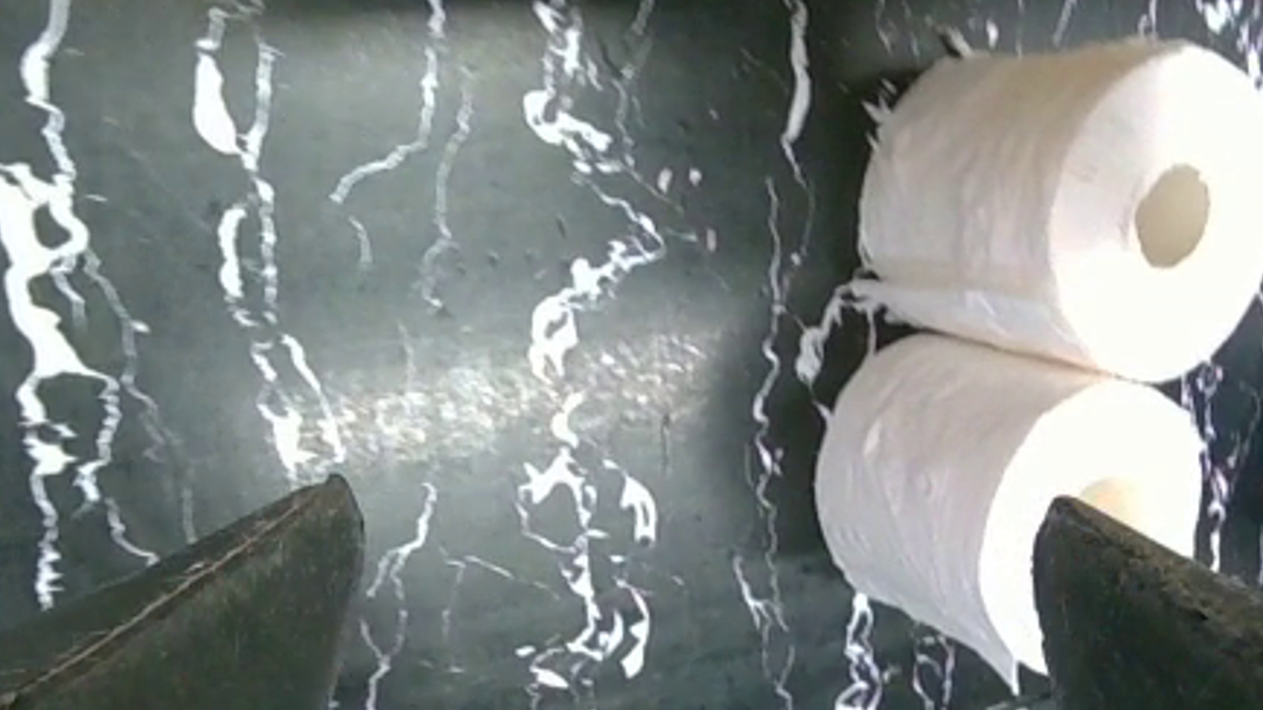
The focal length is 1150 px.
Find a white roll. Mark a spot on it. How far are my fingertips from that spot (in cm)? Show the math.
Where the fingertips would meet: pixel (689, 522), depth ≈ 14.9 cm
White roll: pixel (1063, 208), depth ≈ 35.2 cm
Forward = object depth - fingertip depth = 35.2 - 14.9 = 20.3 cm
Right of the fingertips ≈ 11.3 cm
Down from the fingertips ≈ -7.1 cm
Distance = √(forward² + right² + down²) = √(20.3² + 11.3² + (-7.1)²) = 24.3 cm
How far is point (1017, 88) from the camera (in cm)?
38.4
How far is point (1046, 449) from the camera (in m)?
0.371
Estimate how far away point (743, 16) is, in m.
0.396
